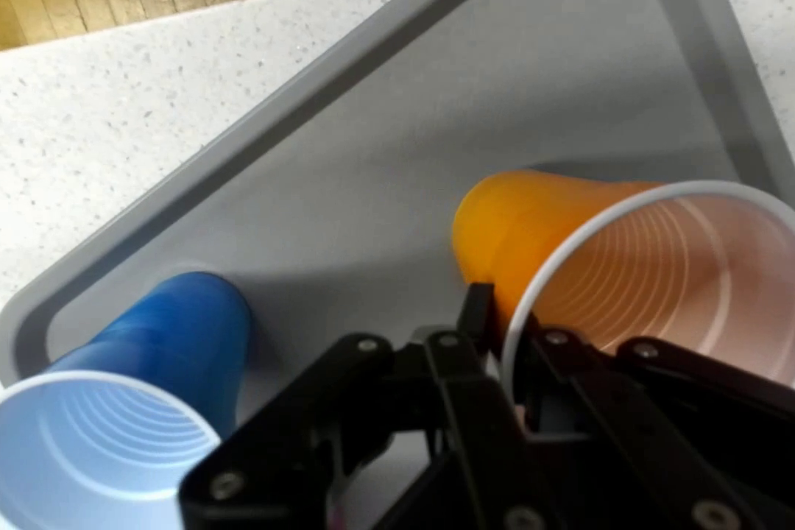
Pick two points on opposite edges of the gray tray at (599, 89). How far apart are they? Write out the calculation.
True span ≈ 39.2 cm
Opposite edges: (1, 314), (753, 64)
Span in pixels = √((753 − 1)² + (314 − 64)²) = 792 px
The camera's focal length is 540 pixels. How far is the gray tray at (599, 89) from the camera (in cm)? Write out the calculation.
Depth = focal length × true span / span in pixels = 540 × 39.2 / 792 = 26.7 cm
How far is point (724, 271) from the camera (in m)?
0.183
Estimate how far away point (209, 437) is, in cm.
19.1
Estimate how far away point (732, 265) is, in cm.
17.9
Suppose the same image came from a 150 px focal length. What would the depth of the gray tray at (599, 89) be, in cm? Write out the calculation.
Depth = focal length × true span / span in pixels = 150 × 39.2 / 792 = 7.4 cm
